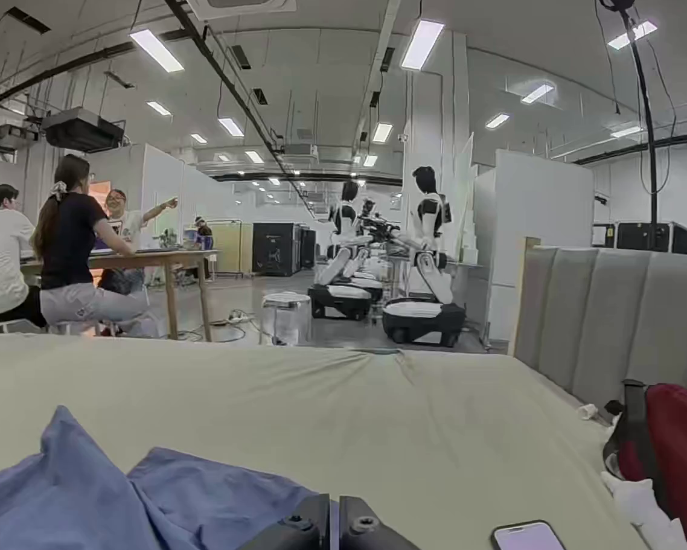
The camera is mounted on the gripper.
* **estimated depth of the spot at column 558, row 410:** 2 ft
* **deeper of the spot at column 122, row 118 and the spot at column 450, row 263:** the spot at column 122, row 118
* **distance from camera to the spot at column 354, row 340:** 9 ft
